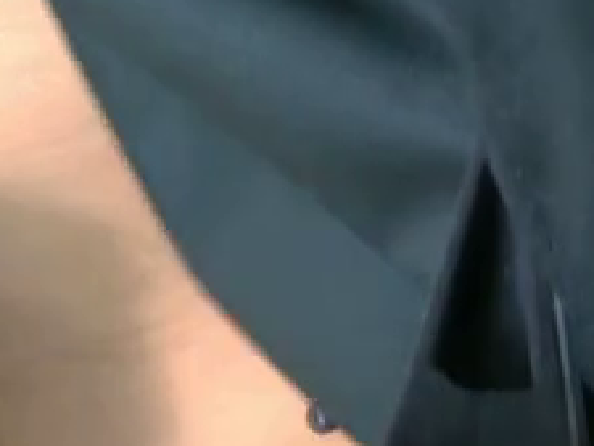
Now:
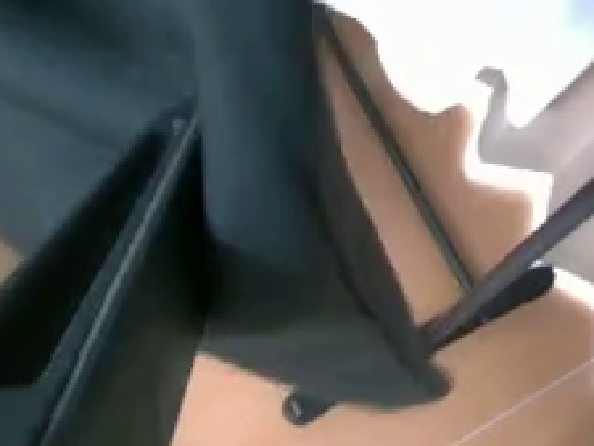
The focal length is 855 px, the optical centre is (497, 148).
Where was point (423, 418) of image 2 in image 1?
hidden
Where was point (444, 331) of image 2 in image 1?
hidden
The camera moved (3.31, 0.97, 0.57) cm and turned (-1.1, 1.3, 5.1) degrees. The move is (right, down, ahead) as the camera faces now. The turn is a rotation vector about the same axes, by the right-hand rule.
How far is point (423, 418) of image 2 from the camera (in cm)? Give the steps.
Same point in image 1: hidden, so can't triangulate
Depth ≈ 109.5 cm
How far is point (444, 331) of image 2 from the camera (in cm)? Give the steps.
Same point in image 1: hidden, so can't triangulate
Depth ≈ 105.8 cm
